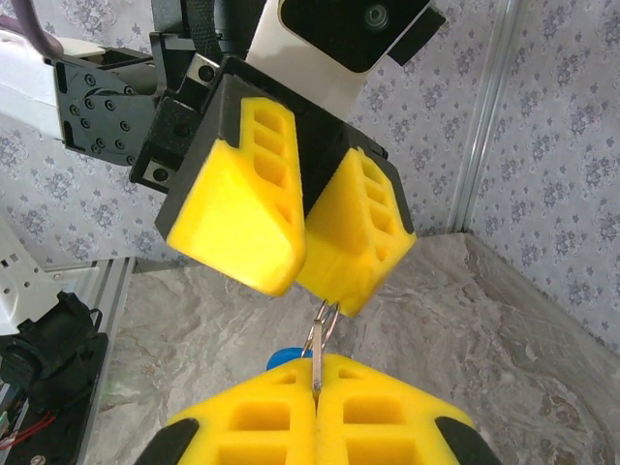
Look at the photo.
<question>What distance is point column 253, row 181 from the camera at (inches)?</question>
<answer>3.7 inches.</answer>
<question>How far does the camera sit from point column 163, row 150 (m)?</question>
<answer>0.149 metres.</answer>
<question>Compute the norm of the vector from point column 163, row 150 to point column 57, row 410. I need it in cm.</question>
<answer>46.0 centimetres.</answer>
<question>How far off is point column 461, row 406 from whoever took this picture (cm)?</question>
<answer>48.3 centimetres.</answer>
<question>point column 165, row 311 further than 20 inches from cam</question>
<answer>Yes.</answer>
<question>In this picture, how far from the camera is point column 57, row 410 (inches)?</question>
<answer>17.7 inches.</answer>
